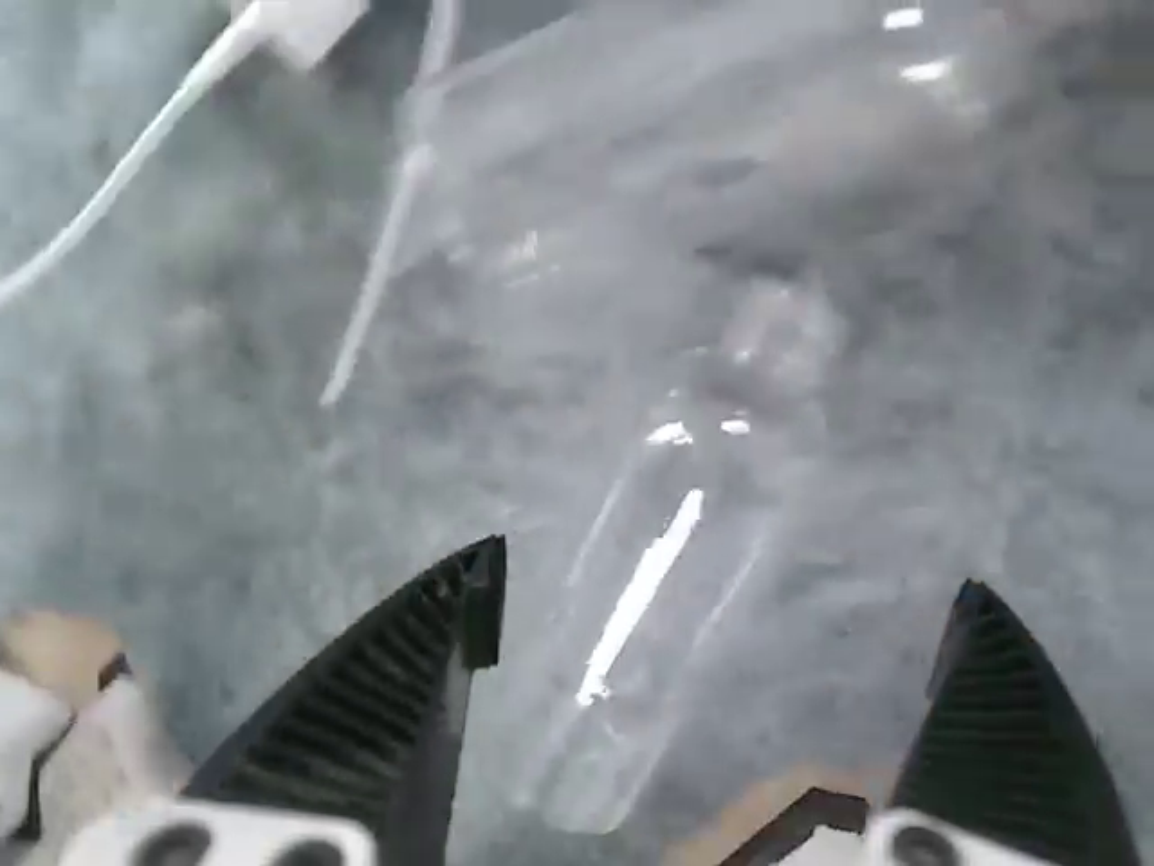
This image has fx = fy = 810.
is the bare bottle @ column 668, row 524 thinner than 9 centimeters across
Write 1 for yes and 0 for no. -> 1
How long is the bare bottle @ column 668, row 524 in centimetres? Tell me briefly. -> Somewhere around 14.1 centimeters.
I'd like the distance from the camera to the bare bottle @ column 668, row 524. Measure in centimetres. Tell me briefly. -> 17.9 centimeters from the camera.
